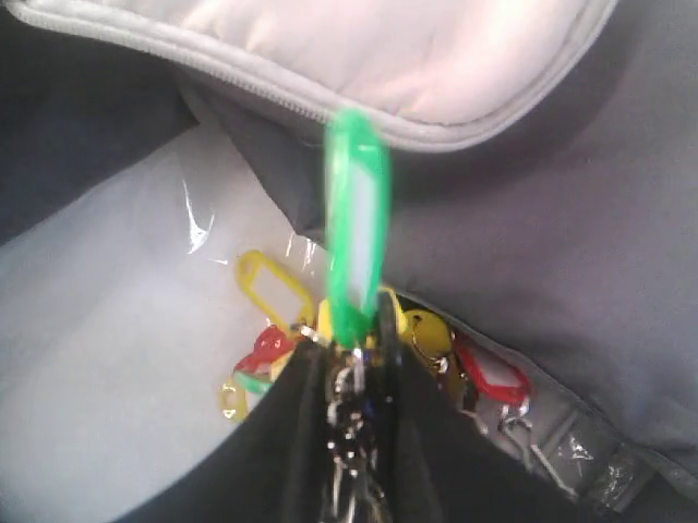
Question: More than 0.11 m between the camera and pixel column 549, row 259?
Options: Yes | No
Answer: Yes

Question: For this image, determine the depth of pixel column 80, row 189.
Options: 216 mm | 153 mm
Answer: 216 mm

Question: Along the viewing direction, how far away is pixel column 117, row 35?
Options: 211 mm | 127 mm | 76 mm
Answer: 127 mm

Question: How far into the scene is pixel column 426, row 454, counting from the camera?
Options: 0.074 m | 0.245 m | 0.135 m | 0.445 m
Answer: 0.074 m

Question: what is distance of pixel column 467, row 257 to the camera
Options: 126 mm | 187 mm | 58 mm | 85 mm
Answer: 187 mm

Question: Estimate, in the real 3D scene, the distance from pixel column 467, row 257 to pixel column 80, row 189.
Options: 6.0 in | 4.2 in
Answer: 6.0 in

